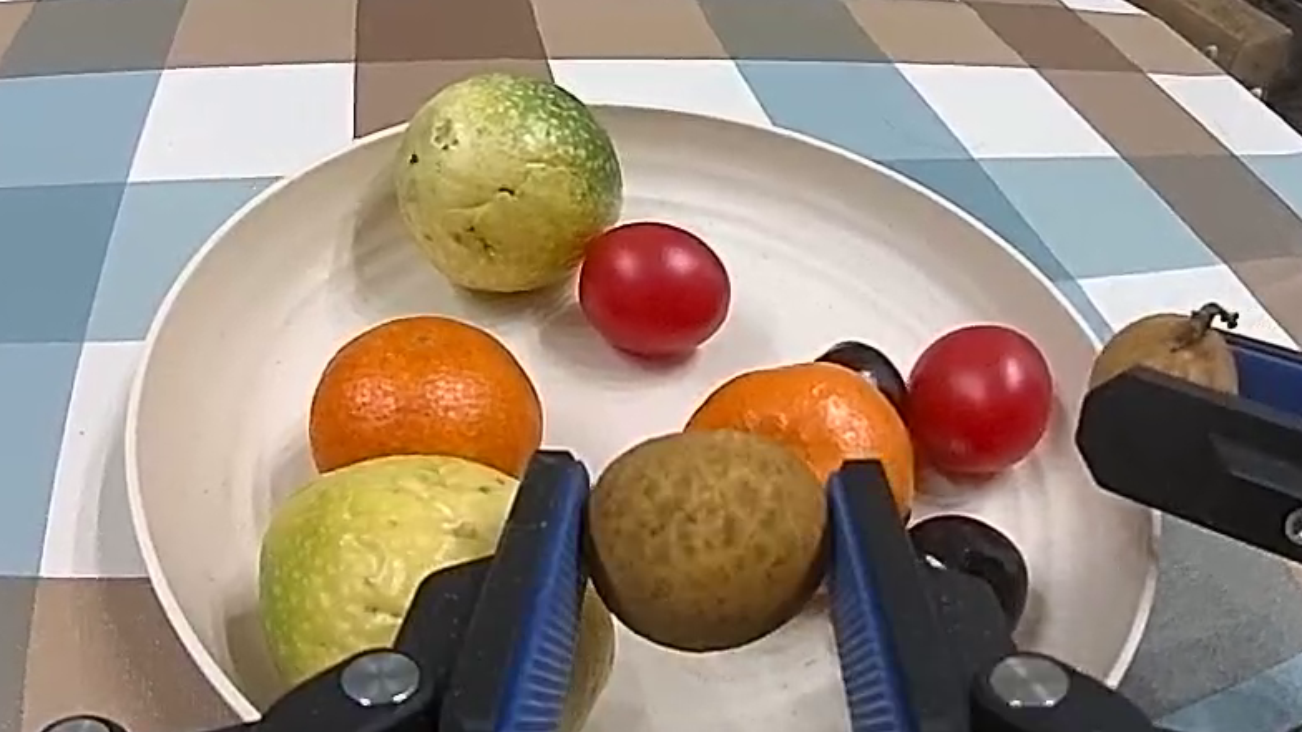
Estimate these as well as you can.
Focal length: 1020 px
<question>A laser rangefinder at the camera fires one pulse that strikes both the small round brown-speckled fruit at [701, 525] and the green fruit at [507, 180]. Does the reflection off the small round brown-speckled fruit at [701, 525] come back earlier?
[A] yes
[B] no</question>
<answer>[A]</answer>
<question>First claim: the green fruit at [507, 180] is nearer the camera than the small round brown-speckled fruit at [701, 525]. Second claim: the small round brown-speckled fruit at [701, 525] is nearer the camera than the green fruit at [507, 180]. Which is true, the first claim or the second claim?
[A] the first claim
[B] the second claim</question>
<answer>[B]</answer>
